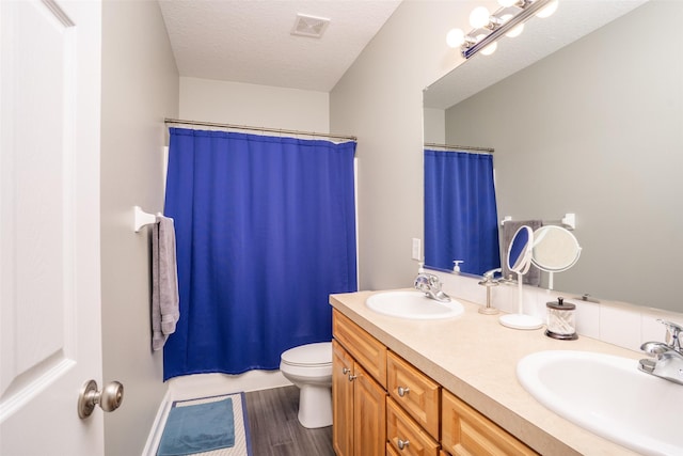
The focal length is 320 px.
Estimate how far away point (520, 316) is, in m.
1.115
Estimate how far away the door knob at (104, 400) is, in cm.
58.4
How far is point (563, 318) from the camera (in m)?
0.981
